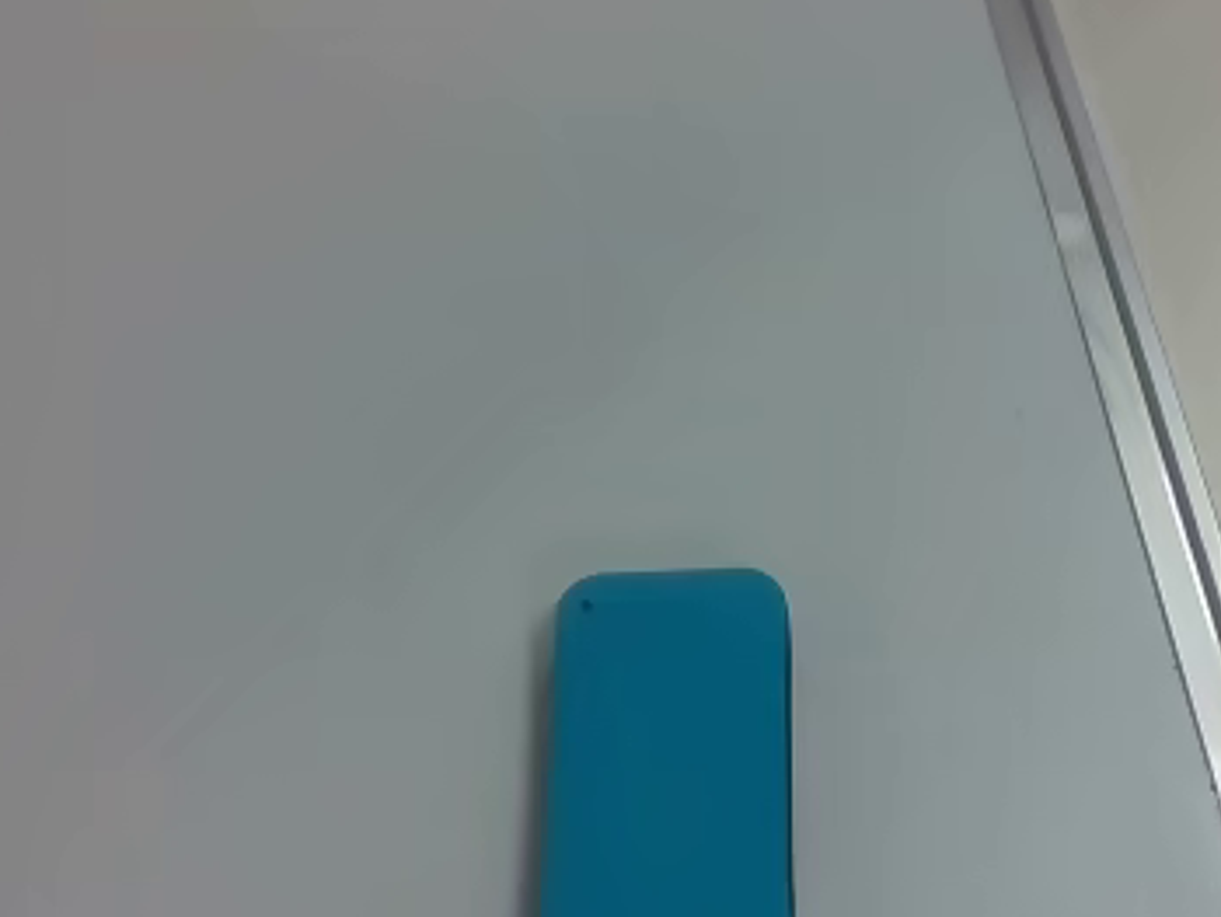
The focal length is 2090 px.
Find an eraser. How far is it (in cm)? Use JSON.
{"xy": [668, 821], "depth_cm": 43.9}
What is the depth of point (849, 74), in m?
0.604
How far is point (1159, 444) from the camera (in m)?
0.513
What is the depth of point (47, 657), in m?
0.476
